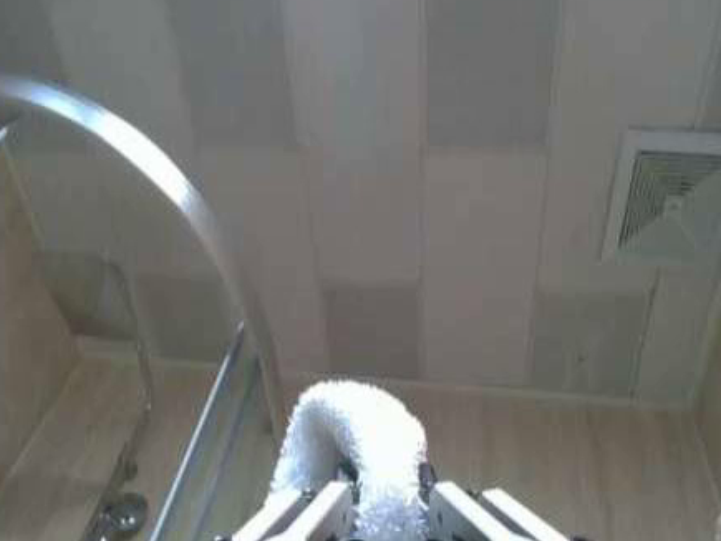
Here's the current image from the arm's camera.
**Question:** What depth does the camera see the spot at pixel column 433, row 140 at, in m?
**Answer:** 1.4

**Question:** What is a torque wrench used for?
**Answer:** It is used to tighten a nut or bolt to a specific torque.

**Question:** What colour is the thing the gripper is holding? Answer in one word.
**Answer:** White

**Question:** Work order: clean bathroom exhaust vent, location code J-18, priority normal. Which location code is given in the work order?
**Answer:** The location code is J-18.

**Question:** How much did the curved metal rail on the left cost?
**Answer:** Can't tell from the photo.

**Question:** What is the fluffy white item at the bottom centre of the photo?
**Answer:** It looks like a piece of white towel or similar fluffy cloth.

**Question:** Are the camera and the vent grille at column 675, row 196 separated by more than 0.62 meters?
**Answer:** Yes

